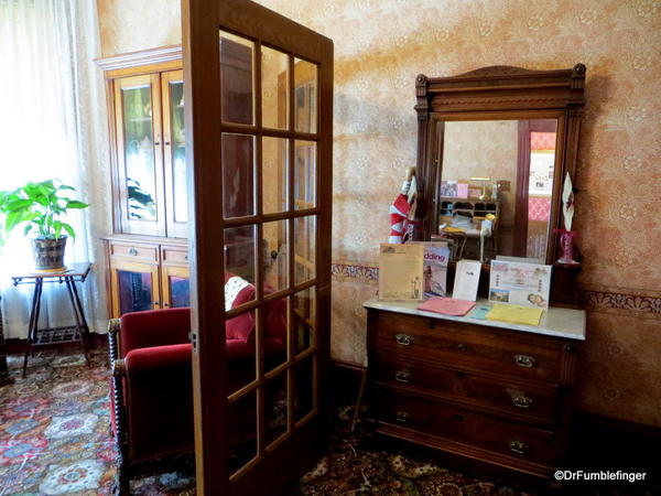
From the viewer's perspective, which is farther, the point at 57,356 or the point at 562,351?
the point at 57,356

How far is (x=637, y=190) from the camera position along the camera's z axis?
220 centimetres

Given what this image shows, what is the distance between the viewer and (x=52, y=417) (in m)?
2.73

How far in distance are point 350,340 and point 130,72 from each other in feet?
7.52

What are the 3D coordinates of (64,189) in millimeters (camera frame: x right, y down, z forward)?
(-1812, -401, 3314)

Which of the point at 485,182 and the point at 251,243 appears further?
the point at 485,182

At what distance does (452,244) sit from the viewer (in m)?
2.52

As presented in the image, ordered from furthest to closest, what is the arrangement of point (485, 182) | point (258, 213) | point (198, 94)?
point (485, 182)
point (258, 213)
point (198, 94)

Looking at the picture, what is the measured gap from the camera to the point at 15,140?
138 inches

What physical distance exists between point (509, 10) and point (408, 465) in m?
2.22

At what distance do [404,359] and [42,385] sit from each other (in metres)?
2.36

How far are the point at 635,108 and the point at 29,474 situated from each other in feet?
10.5

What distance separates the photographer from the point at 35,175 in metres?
3.57

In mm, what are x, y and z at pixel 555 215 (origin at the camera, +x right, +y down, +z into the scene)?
(1056, -152, 2281)

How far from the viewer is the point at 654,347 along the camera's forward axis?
2.26 m

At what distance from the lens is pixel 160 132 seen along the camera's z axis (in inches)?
127

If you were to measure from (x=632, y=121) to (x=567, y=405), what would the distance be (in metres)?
1.27

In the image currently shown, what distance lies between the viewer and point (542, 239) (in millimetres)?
2328

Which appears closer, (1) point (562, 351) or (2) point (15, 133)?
(1) point (562, 351)

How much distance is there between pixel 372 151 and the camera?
2.73 m

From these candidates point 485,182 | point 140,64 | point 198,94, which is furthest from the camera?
point 140,64

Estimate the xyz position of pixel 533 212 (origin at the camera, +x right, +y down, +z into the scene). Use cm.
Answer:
(97, -17, 233)

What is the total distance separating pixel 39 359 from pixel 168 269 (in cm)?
121
